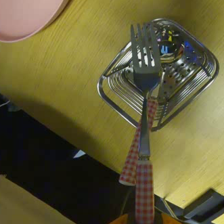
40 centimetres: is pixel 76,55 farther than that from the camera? no
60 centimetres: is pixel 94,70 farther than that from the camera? no
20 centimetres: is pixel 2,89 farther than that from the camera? yes
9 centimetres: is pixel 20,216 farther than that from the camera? yes
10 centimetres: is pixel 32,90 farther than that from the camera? yes
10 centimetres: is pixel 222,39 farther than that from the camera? yes
